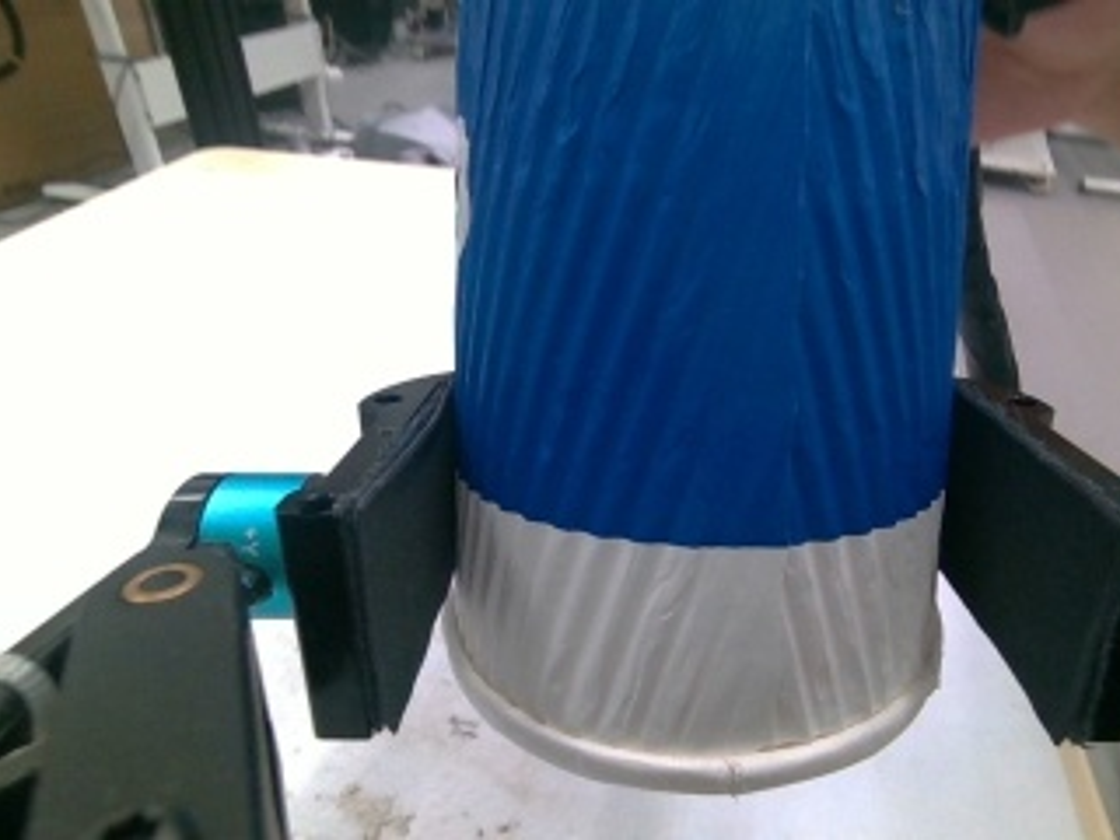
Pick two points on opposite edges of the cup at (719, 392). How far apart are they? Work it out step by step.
Real size ≈ 5.6 cm
Edges: (458, 386), (951, 398)
Size in the image = √((951 - 458)² + (398 - 386)²) = 493 px
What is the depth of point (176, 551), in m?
0.073
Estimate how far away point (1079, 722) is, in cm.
7.5
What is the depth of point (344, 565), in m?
0.071
